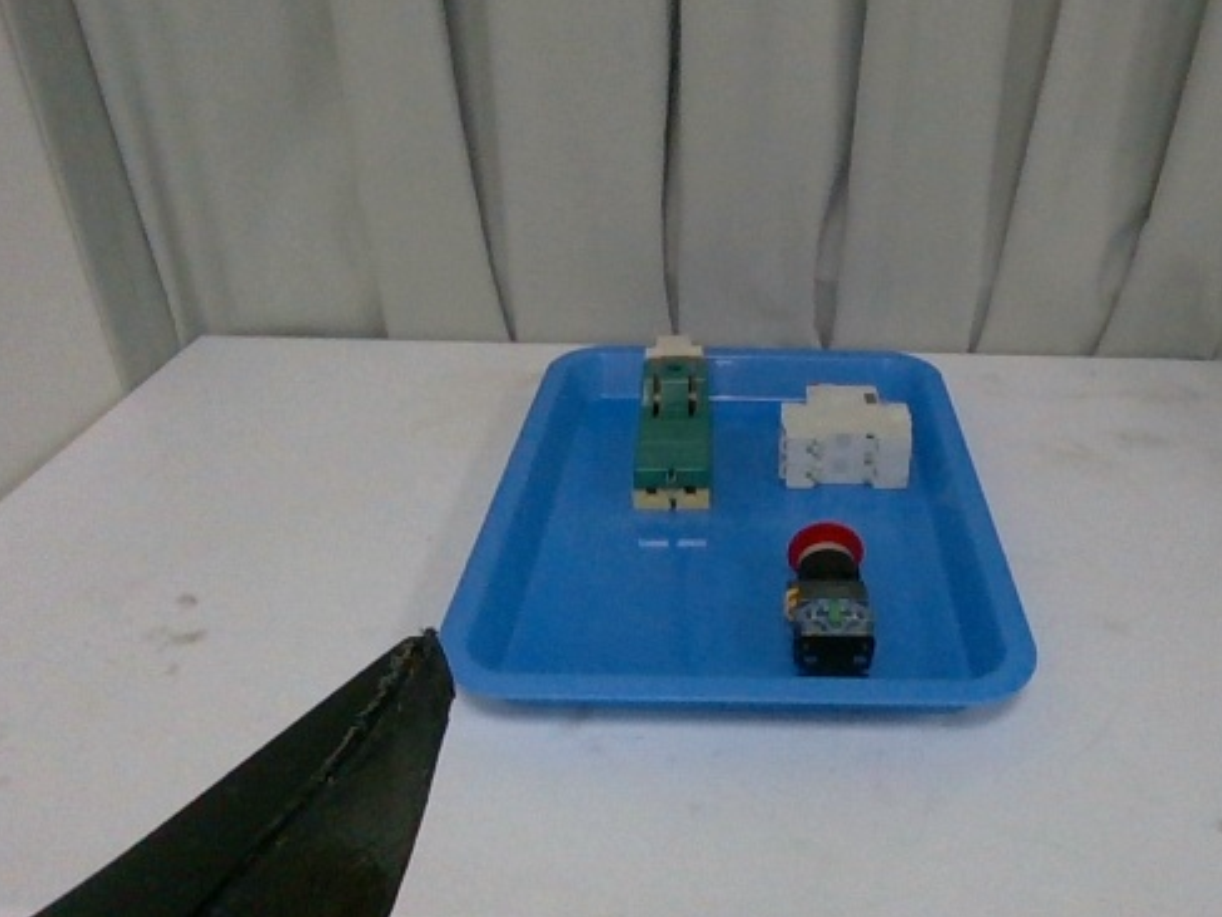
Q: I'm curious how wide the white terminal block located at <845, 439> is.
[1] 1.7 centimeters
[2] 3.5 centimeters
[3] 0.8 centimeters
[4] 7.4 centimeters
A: 4
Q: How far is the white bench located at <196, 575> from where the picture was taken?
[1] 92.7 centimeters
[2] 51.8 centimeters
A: 2
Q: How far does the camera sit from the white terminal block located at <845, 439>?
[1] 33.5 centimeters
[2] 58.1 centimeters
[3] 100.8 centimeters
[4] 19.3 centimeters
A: 2
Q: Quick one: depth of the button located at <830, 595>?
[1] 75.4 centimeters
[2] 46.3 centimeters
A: 2
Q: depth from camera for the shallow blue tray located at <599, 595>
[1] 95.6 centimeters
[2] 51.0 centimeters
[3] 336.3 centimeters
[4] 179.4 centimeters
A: 2
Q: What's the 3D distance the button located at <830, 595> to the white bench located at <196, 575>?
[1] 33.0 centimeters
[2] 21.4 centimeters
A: 1
